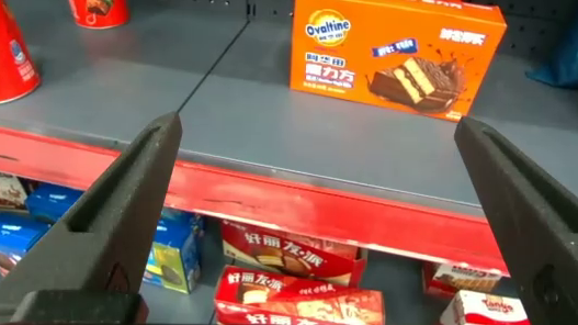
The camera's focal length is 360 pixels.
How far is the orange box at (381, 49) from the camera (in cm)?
31.8
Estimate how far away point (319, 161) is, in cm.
29.1
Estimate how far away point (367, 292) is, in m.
0.50
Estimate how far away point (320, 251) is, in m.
0.54
